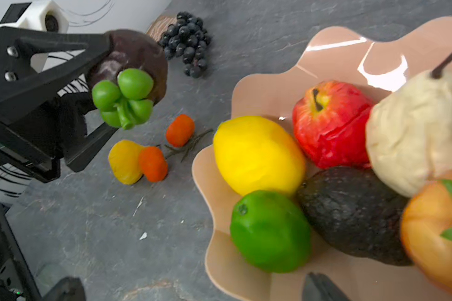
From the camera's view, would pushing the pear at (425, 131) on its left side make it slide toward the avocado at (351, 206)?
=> no
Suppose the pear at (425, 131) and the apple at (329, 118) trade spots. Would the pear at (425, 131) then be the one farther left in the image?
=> yes
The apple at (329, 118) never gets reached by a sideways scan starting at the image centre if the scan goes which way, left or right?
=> left
